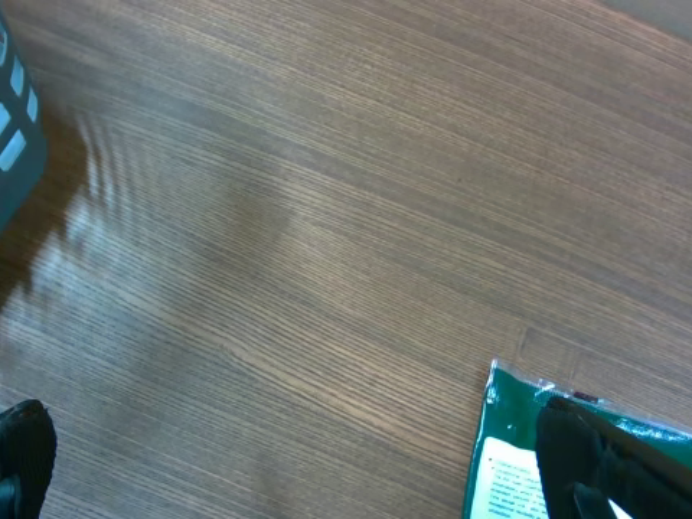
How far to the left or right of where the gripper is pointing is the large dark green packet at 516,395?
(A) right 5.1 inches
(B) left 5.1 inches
A
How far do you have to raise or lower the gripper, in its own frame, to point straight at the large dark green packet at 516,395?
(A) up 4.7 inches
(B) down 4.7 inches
B
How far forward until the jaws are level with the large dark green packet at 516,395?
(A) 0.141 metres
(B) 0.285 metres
A
